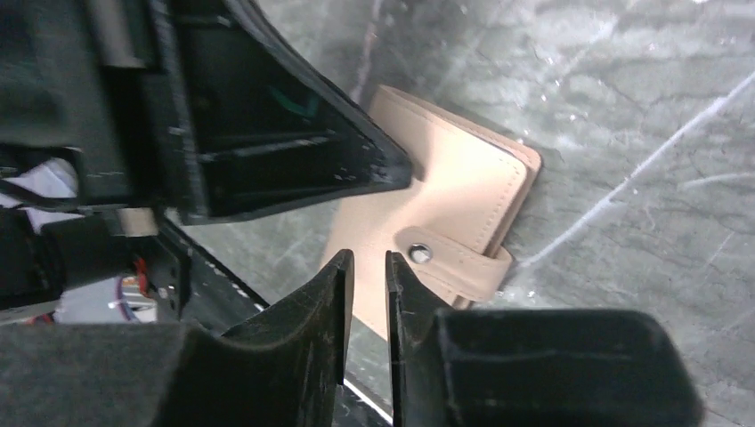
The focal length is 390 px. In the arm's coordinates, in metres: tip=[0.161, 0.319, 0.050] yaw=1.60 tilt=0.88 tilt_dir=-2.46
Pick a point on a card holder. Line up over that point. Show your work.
Card holder: pixel (439, 221)
Going straight down, the gripper lands at: (407, 243)
Gap right in the picture ~ 0.014 m
Gap up in the picture ~ 0.012 m
Picture right, in the arm's axes = (cos(yaw), sin(yaw)) = (cos(1.60), sin(1.60)) = (-0.029, 1.000)
Picture up, in the arm's axes = (-sin(yaw), cos(yaw)) = (-1.000, -0.029)
Move = gap right * picture right + gap up * picture up = 0.014 * (-0.029, 1.000) + 0.012 * (-1.000, -0.029) = (-0.012, 0.014) m
Goal = tip + move = (0.161, 0.319) + (-0.012, 0.014) = (0.149, 0.333) m
Distance to move = sqrt((-0.012)**2 + 0.014**2) = 0.018 m
Already lined up (within 0.02 m)? 0.018 < 0.02, so yes
